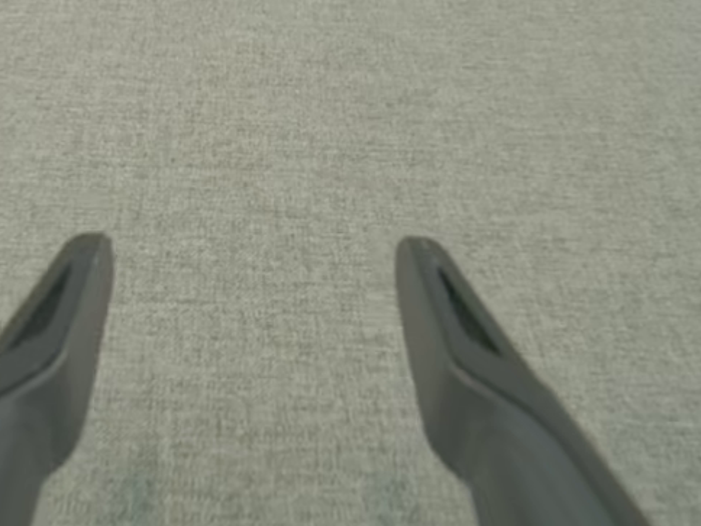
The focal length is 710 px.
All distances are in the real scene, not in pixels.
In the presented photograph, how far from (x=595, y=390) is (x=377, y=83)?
11.2 cm

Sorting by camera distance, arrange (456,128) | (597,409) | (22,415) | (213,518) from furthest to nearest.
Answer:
(456,128)
(597,409)
(213,518)
(22,415)

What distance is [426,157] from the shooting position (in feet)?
0.670

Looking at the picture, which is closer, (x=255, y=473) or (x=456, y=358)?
(x=456, y=358)

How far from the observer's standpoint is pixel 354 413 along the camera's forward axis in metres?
0.151

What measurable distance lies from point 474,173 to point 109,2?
0.140 meters

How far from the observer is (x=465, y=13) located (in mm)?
261

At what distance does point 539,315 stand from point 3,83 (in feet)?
0.536

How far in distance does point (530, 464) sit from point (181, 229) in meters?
0.117

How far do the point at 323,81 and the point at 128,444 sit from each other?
12.9cm

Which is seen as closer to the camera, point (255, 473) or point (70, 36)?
point (255, 473)

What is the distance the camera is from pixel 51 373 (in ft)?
0.247

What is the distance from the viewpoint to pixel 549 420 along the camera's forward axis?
0.078 m

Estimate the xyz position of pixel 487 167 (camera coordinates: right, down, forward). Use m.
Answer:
(0.038, -0.027, 0.206)

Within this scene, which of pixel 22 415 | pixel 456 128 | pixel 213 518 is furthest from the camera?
pixel 456 128

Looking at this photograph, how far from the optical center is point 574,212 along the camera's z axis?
200mm

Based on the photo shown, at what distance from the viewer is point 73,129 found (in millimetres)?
188

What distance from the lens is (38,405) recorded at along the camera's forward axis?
7.5 centimetres

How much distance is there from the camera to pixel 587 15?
274mm

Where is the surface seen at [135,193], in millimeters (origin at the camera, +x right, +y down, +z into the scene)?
(-56, -18, 177)

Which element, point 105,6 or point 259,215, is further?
point 105,6

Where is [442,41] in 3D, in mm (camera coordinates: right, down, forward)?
(31, -76, 246)
